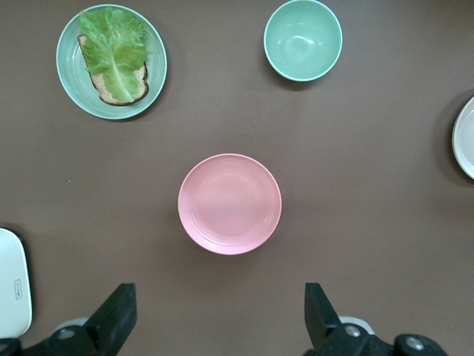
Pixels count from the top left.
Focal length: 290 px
Quick check: the pink plate wider than 9 centimeters? (Y/N)
Y
Estimate the camera's range to the pink plate. (in centimeters)
57.0 centimeters
